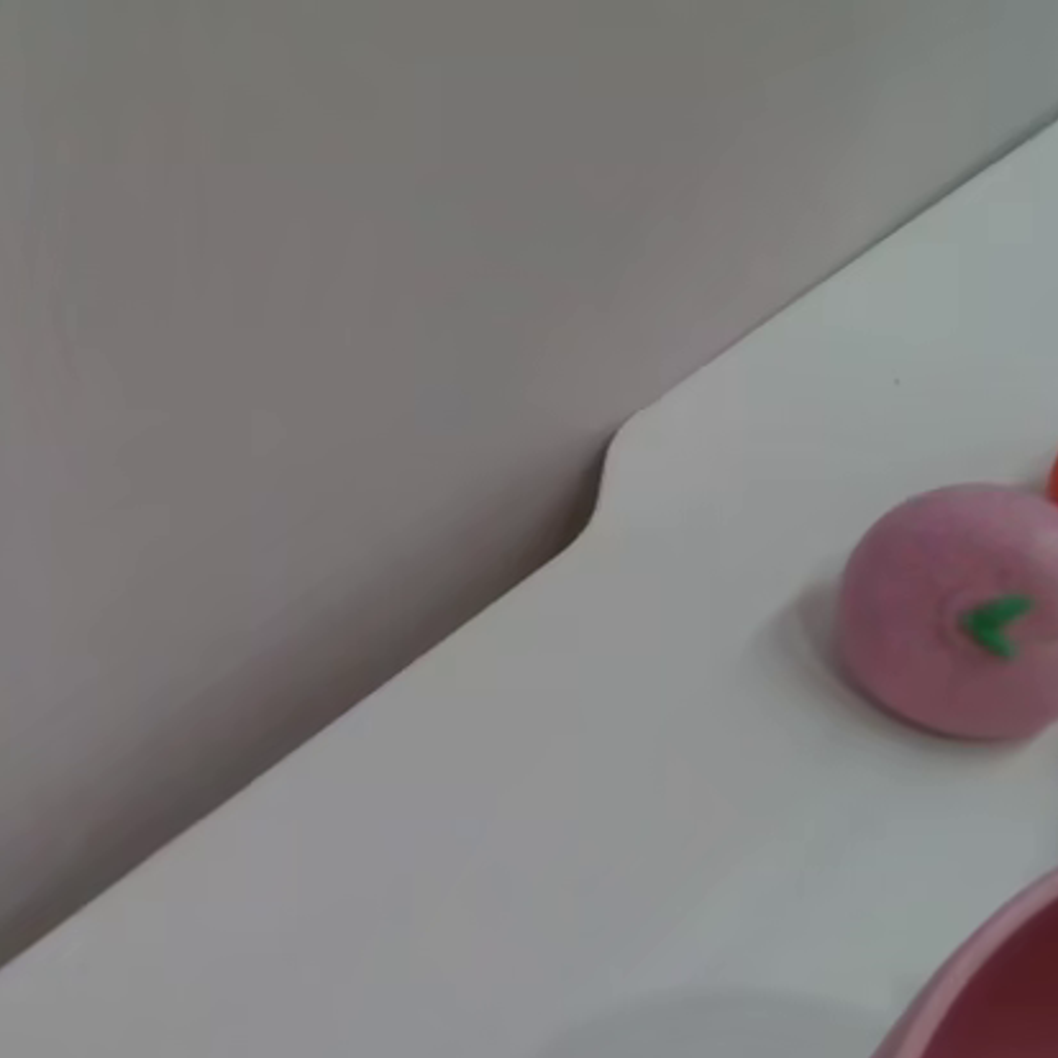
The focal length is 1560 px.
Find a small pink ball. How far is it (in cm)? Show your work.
Position in the image: (974, 590)
Opposite edges: (973, 485), (973, 736)
Span in the image = 736 − 485 = 251 px
Real span ≈ 6.3 cm
Distance from the camera = focal length × real span ÷ span in the image = 1560 × 6.3 ÷ 251 = 39.2 cm
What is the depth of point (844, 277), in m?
0.527
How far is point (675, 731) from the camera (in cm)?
39.5
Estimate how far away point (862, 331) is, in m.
0.508
